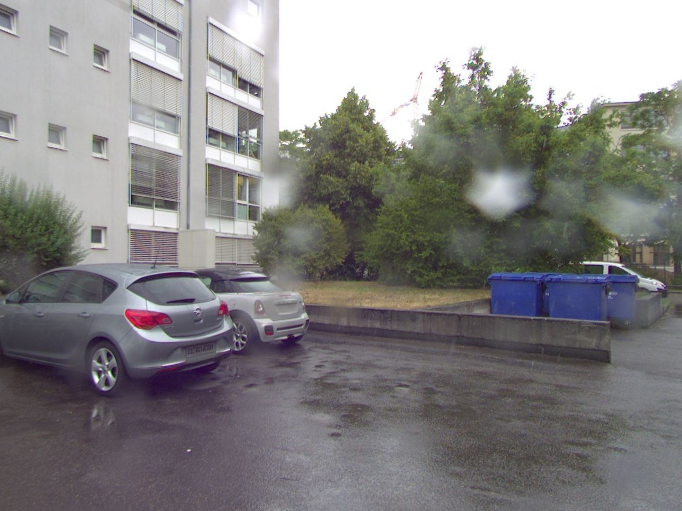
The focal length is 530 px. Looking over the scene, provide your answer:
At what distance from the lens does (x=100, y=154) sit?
17670mm

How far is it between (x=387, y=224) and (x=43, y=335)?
14597 millimetres

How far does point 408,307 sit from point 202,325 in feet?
17.2

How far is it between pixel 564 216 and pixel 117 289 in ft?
50.7

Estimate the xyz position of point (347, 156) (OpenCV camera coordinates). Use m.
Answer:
(0.41, -6.49, 35.89)

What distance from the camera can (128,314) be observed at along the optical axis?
222 inches

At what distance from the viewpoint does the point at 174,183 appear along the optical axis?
20.8m

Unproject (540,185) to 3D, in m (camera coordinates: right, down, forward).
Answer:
(6.27, -2.14, 17.55)

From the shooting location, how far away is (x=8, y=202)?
10235mm

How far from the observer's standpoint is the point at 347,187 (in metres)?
35.5

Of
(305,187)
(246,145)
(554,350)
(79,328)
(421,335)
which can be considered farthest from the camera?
(305,187)

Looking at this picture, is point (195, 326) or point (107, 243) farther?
point (107, 243)

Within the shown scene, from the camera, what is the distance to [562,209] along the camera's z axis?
63.9 feet

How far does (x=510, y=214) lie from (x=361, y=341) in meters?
9.43

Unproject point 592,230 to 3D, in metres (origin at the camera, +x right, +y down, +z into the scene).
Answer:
(8.03, -0.78, 18.08)

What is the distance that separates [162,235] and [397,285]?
9886mm

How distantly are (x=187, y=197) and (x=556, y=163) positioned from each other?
13.7m

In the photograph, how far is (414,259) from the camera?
62.8ft

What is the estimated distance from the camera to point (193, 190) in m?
21.7

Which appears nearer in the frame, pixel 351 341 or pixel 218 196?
pixel 351 341

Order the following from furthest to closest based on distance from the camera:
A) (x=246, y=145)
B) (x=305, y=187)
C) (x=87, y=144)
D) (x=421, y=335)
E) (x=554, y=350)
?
1. (x=305, y=187)
2. (x=246, y=145)
3. (x=87, y=144)
4. (x=421, y=335)
5. (x=554, y=350)

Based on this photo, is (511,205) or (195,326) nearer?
(195,326)

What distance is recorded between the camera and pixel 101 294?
6042 mm
